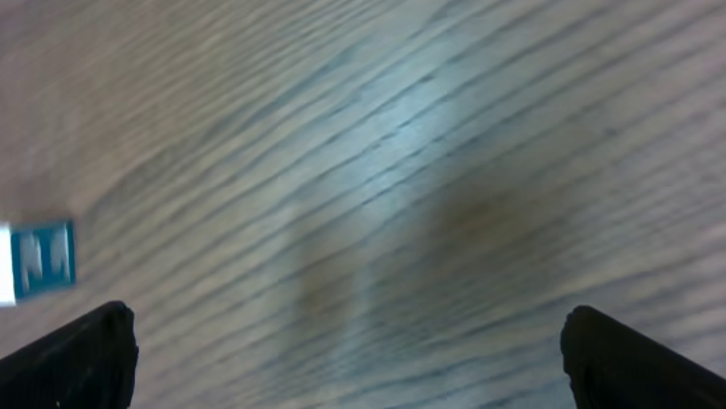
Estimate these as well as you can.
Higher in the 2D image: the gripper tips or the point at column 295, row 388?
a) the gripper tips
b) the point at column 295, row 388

a) the gripper tips

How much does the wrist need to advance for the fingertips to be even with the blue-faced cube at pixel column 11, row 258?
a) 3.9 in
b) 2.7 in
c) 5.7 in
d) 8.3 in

b) 2.7 in

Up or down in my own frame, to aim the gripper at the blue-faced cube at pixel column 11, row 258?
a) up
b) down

b) down

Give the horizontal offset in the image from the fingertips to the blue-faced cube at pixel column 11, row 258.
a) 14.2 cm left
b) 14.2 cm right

a) 14.2 cm left

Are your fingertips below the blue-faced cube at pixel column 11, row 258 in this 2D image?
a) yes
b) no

a) yes

